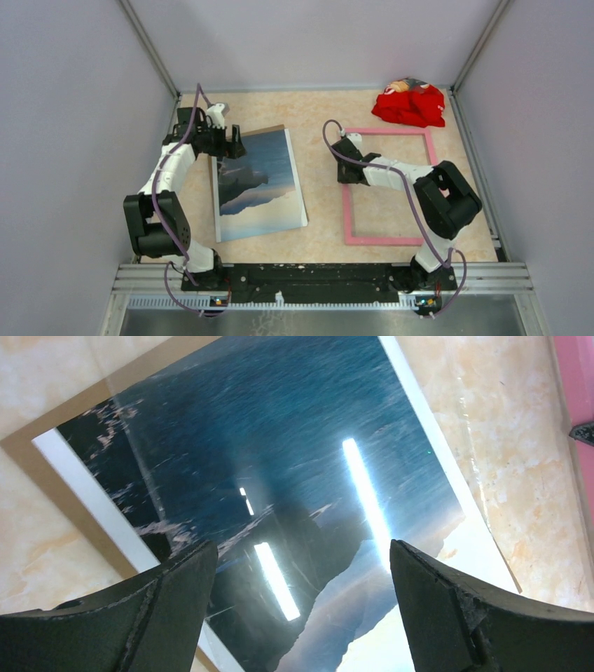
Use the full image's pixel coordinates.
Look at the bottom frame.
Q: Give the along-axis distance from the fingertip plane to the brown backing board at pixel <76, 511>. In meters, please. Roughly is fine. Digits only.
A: 0.06
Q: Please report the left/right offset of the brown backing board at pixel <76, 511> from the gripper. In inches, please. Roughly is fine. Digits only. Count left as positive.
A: 7
